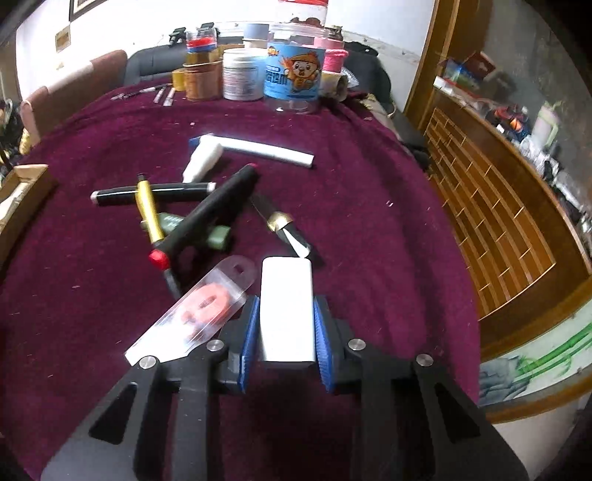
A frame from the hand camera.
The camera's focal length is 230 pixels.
The estimated width of the smooth white rectangular box is 0.028 m.
The direct distance between the smooth white rectangular box seen at column 286, row 308 and the gold-clipped pen seen at column 147, row 206 works out to 0.144 m.
The scene depth at the blue cartoon label is 0.298 m.
The image puts the gold-clipped pen at a depth of 0.166 m.
Seen from the camera, the smooth white rectangular box lies at a depth of 0.110 m.
